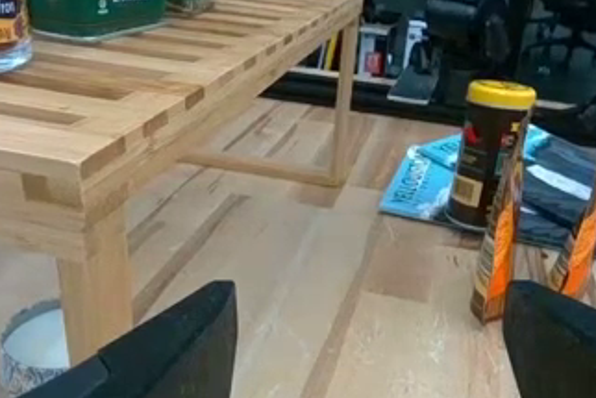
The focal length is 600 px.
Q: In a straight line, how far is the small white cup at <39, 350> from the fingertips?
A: approx. 23.7 cm
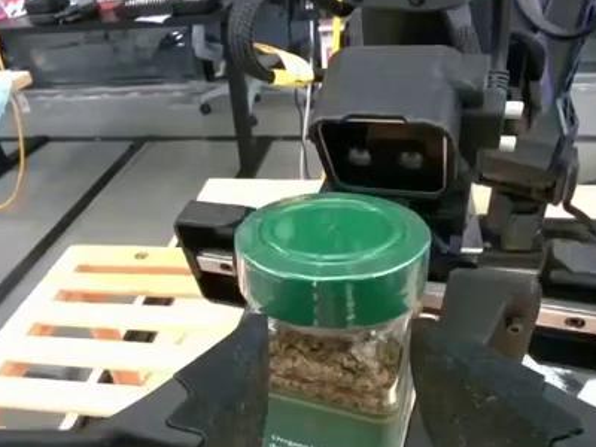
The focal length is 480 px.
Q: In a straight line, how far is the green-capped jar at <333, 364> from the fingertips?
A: approx. 0.6 cm
